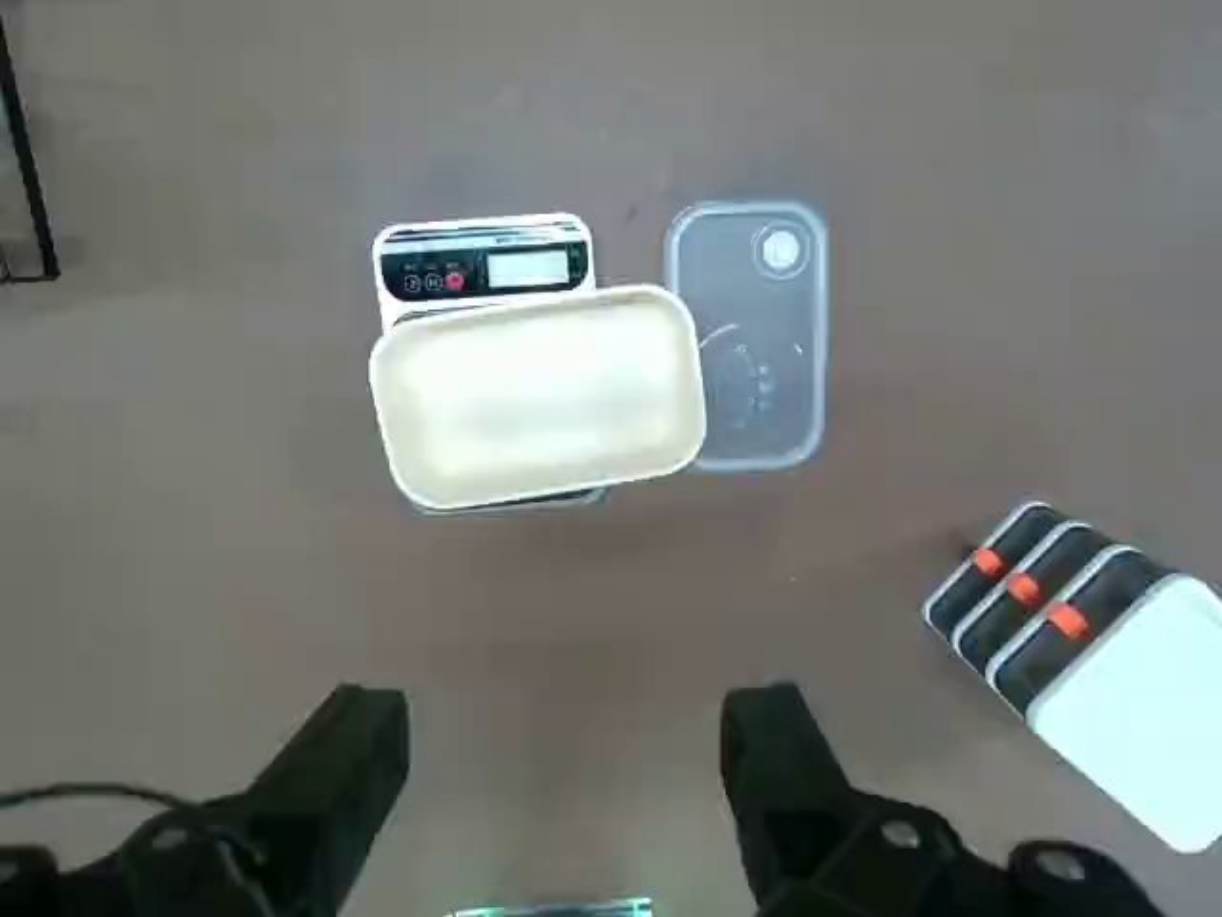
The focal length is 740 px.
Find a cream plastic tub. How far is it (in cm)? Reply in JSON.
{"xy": [558, 392], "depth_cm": 50.2}
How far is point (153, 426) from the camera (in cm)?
53.7
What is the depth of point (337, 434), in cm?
54.3
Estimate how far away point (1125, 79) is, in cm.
50.4
